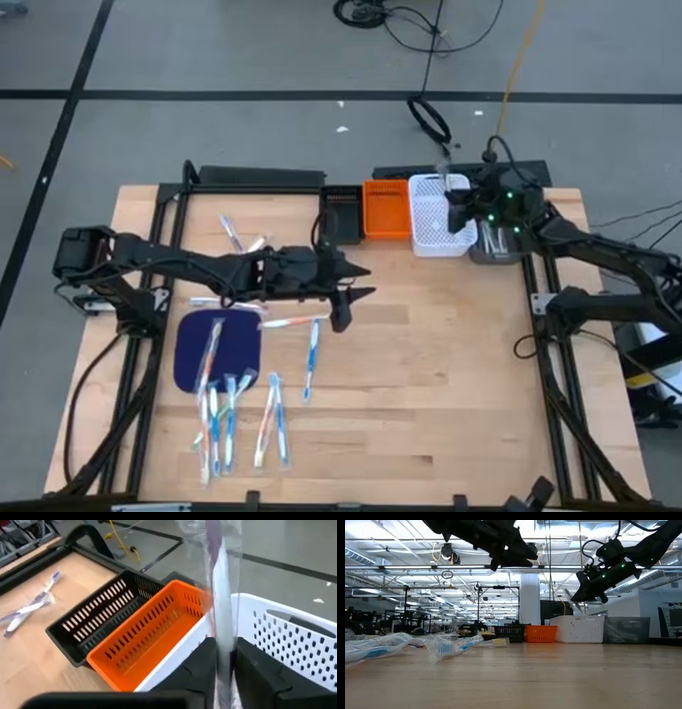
how far is the hand from the stick at pixel (213, 530) at the finger tips
Tell me briefly.
That's about 0.055 metres.
